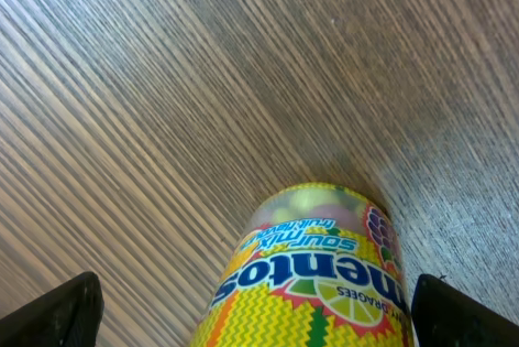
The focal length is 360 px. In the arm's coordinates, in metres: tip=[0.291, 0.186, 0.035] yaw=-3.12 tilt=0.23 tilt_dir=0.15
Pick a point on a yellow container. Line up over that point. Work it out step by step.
Yellow container: at (308, 302)
Going straight down, the gripper lands at: (282, 209)
Gap right in the image ~ 0.014 m
Gap up in the image ~ 0.009 m (measured in the arm's xy plane; from this camera angle, the point appears below the landing spot)
Image right, in the arm's axes = (cos(yaw), sin(yaw)) = (cos(-3.12), sin(-3.12)) = (-1.000, -0.022)
Image up, in the arm's axes = (-sin(yaw), cos(yaw)) = (0.022, -1.000)
Move = gap right * image right + gap up * image up = 0.014 * (-1.000, -0.022) + 0.009 * (0.022, -1.000) = (-0.014, -0.009) m
Target = tip + move = (0.291, 0.186) + (-0.014, -0.009) = (0.277, 0.177) m
Length of the move = sqrt((-0.014)**2 + (-0.009)**2) = 0.017 m
Already lined up (within 0.02 m)? 0.017 < 0.02, so yes
